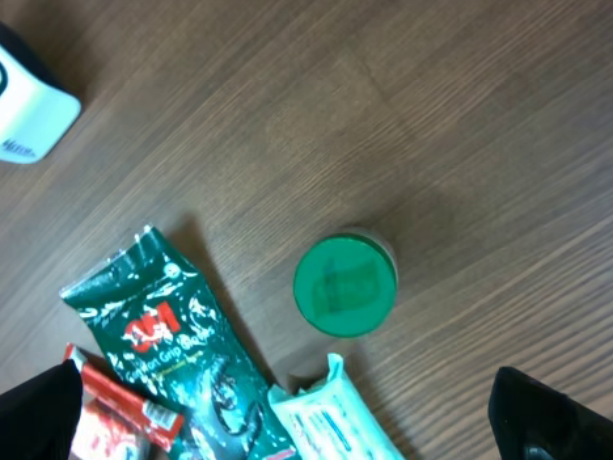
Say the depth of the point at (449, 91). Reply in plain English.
Roughly 328 millimeters from the viewpoint.

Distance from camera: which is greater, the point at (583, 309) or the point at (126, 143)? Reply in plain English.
The point at (126, 143) is further.

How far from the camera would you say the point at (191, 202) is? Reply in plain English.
About 384 millimeters from the camera.

